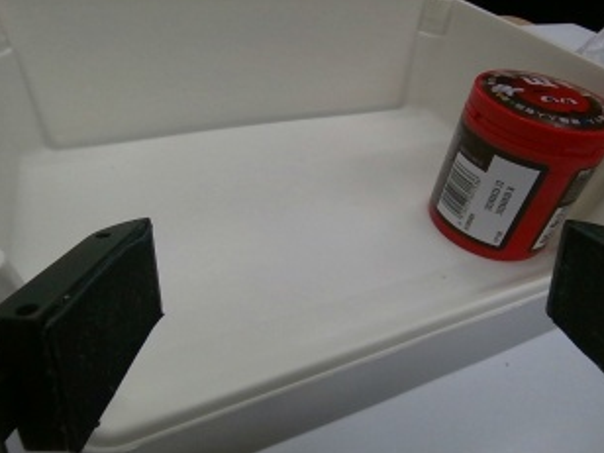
Query: If this photo were cut into a left photo and a right photo, which one, right or left, would the jar at column 522, row 165 mostly be missing from?
Result: left
Query: Sorting detections by x descending, would the jar at column 522, row 165 come before or after an object sitting exactly at the image centre?
Result: before
